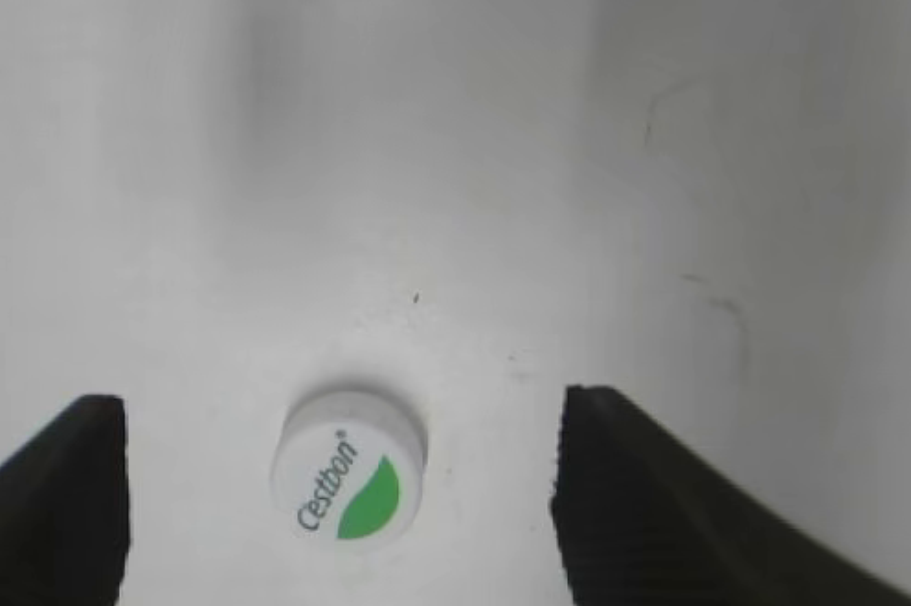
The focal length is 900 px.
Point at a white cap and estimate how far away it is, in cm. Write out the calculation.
Location: (351, 458)
Opposite edges: (338, 546), (358, 391)
Span in pixels = √((358 − 338)² + (546 − 391)²) = 156 px
True span ≈ 3.2 cm
Depth = focal length × true span / span in pixels = 900 × 3.2 / 156 = 18.5 cm
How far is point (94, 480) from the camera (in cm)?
10.5
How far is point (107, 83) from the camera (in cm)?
17.6
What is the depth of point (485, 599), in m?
0.202
